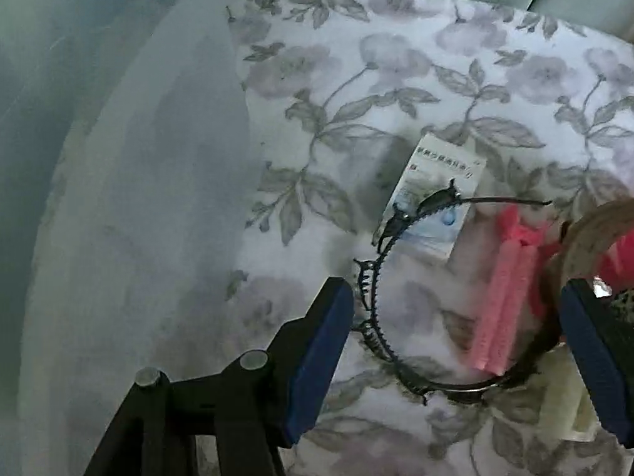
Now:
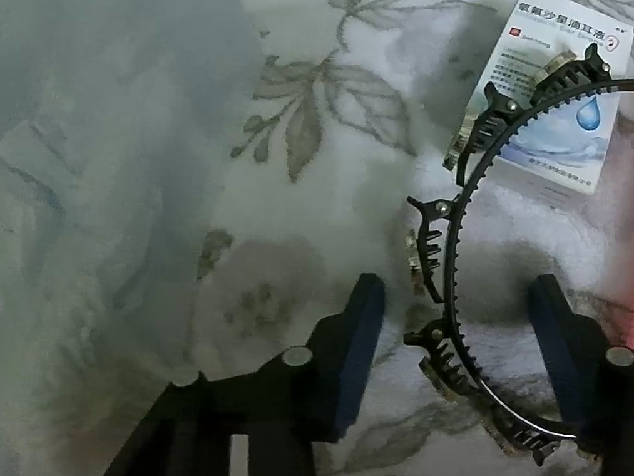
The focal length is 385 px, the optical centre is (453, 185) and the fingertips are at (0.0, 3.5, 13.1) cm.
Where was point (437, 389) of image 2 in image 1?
[368, 354]
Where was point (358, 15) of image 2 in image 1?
[322, 138]
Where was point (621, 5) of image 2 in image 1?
[492, 132]
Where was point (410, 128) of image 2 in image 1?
[353, 218]
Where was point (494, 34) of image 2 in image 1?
[404, 159]
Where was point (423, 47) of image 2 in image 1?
[361, 166]
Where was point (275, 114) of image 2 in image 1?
[272, 202]
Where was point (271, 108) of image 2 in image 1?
[269, 198]
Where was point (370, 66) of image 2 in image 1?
[329, 176]
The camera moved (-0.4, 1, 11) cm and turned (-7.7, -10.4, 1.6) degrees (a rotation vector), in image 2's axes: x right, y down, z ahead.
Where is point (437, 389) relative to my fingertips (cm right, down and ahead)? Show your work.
Match in image 1: (368, 354)
Lens distortion: too large to triangulate
Estimated depth ≈ 9.4 cm
Right of the camera ≈ -0.4 cm
Down from the camera ≈ 5.5 cm
From the fingertips = (right, down, depth) − fingertips = (-0.4, 5.5, 9.4) − (0.0, 3.5, 13.1) = (-0.4, 2.0, -3.7) cm
If I closed now, would that point be between the fingertips? maybe
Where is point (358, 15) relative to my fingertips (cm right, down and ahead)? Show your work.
Match in image 1: (322, 138)
Lens distortion: too large to triangulate
Estimated depth ≈ 15.6 cm
Right of the camera ≈ -4.2 cm
Down from the camera ≈ -7.6 cm
From the fingertips = (right, down, depth) − fingertips = (-4.2, -7.6, 15.6) − (0.0, 3.5, 13.1) = (-4.2, -11.1, 2.5) cm
If I closed now, would that point be between the fingertips? no
